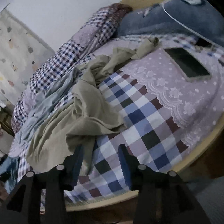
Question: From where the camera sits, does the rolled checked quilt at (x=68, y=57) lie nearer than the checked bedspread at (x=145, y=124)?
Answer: no

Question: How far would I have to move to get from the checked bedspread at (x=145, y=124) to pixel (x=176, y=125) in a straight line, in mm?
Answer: 55 mm

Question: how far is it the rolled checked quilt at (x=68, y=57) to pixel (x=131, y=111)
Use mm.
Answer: 898 mm

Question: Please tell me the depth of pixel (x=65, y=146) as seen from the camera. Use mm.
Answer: 230 mm

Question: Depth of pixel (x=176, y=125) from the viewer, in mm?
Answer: 151 mm

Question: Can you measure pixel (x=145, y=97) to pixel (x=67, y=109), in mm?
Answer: 247 mm

